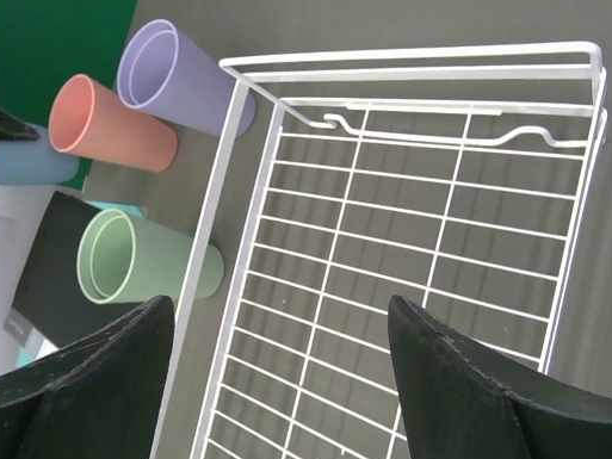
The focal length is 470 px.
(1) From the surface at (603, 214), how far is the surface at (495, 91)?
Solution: 12.5 centimetres
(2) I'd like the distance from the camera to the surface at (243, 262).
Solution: 42.6 centimetres
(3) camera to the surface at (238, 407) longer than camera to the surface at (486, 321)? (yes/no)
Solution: Yes
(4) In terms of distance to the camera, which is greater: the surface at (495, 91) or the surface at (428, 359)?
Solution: The surface at (495, 91)
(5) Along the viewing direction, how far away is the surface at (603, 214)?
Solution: 32.2 centimetres
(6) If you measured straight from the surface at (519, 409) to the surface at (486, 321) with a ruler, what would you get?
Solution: 30.2 centimetres
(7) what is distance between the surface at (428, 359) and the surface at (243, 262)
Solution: 33.1 centimetres
